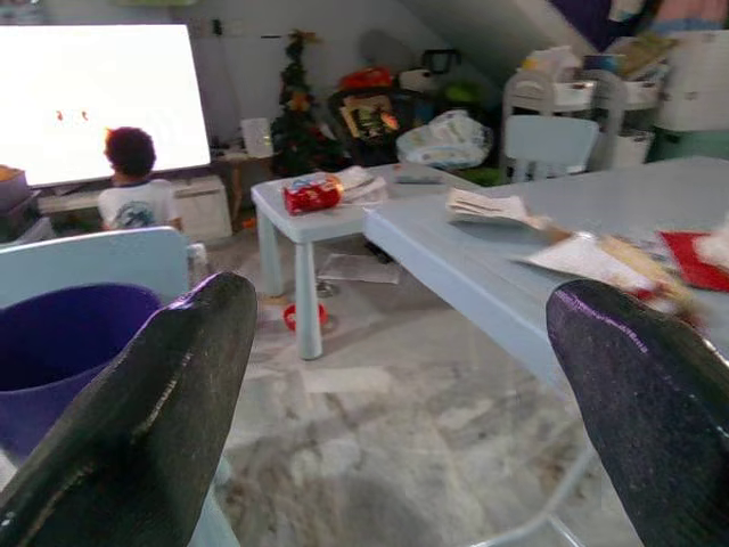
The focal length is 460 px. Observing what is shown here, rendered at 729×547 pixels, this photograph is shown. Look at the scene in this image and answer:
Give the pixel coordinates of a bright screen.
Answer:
(103, 98)

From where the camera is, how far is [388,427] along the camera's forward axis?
3.960 ft

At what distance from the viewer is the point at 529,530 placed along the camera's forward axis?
84.6cm

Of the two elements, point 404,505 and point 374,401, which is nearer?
point 404,505

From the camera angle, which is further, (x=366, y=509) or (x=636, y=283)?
(x=366, y=509)

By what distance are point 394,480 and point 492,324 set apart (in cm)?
78.8

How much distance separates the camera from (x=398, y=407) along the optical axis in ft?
4.171

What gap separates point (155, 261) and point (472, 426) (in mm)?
864

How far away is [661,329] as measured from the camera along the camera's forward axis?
2.85 inches

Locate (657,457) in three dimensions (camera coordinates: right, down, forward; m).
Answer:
(0.043, 0.028, 0.068)

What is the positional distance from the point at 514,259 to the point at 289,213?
997 mm

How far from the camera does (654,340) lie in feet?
0.232

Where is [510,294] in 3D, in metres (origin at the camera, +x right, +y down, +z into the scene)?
(0.132, 0.025, 0.413)

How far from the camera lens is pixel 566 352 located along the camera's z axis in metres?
0.095

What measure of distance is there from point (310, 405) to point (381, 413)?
20.0 cm

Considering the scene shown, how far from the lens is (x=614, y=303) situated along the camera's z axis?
0.083 metres

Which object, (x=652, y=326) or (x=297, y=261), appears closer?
(x=652, y=326)

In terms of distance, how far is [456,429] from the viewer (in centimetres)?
119.6
